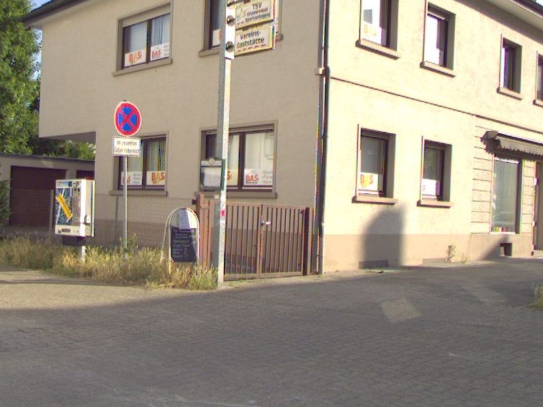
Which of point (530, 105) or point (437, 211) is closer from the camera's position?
point (437, 211)

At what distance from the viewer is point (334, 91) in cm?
1350

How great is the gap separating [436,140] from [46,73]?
1182cm

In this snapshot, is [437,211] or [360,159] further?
[437,211]

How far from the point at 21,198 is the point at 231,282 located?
564 inches

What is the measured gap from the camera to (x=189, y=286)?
33.4 ft

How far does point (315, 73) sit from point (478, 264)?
21.1ft

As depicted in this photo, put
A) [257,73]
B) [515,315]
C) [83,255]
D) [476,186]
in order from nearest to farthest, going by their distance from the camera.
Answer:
[515,315], [83,255], [257,73], [476,186]

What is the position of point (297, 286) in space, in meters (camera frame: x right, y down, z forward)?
(0.39, 1.32, 10.95)

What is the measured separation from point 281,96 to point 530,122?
33.3ft

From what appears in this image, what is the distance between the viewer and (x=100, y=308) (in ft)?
26.6

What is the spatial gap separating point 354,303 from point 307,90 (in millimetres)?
5108

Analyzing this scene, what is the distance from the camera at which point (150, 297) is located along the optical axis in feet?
29.9

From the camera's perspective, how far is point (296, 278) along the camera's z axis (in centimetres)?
1205

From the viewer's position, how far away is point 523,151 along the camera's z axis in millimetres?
20648

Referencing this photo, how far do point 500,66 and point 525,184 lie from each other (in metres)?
3.63

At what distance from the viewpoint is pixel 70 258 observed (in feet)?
38.5

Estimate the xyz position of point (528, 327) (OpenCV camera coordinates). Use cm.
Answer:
(309, 148, 869)

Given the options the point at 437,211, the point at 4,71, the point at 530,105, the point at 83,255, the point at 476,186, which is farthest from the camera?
the point at 4,71

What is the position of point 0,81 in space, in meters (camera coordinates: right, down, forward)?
(-12.44, -5.48, 28.29)

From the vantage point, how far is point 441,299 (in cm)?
1067

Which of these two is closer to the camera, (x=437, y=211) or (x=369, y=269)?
(x=369, y=269)

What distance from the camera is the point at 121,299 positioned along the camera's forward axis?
8.89m
